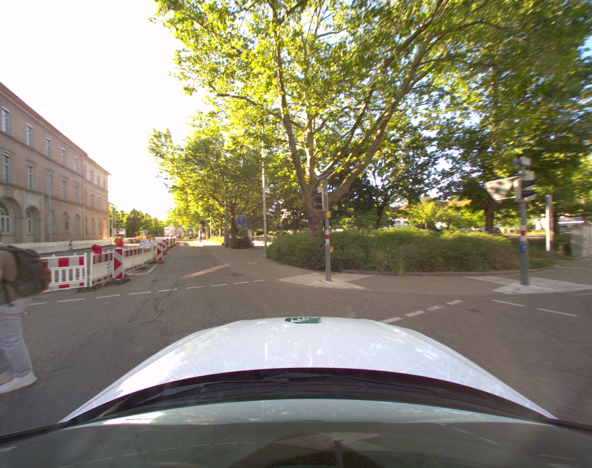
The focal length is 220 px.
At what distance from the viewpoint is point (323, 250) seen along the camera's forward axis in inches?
360

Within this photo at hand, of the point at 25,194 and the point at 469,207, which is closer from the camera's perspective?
the point at 469,207

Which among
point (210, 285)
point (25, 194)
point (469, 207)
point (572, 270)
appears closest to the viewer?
point (210, 285)

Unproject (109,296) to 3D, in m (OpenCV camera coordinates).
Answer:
(-5.02, 1.65, 5.83)

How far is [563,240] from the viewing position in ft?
41.5

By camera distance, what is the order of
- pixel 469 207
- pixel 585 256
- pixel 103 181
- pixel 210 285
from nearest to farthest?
pixel 210 285 < pixel 585 256 < pixel 469 207 < pixel 103 181

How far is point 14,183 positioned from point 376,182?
32.4 meters

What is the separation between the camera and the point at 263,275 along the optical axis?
8.72 metres

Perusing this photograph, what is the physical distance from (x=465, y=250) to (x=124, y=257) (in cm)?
1175

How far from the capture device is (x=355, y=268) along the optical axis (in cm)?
836

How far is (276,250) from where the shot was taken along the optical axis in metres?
11.6

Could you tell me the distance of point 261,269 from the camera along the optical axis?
9.94 metres

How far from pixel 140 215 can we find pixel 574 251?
89198 mm

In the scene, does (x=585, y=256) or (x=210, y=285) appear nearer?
(x=210, y=285)

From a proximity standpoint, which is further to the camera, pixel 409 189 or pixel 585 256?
pixel 409 189

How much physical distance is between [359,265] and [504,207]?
43.3 ft

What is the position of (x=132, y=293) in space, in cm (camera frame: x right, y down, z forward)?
(-467, 166, 616)

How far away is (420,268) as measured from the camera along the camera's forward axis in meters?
7.69

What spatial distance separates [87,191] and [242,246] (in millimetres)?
30620

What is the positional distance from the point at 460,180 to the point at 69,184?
43.0m

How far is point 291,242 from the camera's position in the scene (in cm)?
1070

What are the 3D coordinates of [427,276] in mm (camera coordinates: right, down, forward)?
(4202, 1421, 7287)

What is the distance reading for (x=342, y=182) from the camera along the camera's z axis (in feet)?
32.7
